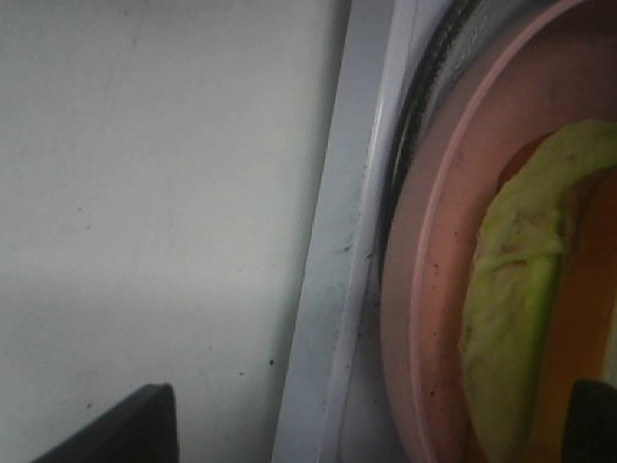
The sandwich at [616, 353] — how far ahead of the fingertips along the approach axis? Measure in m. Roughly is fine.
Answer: Something like 0.06 m.
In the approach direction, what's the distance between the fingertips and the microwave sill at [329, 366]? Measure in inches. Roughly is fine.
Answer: That'd be 3 in.
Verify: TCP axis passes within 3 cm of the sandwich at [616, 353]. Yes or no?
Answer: no
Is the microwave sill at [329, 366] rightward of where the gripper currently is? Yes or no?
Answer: no
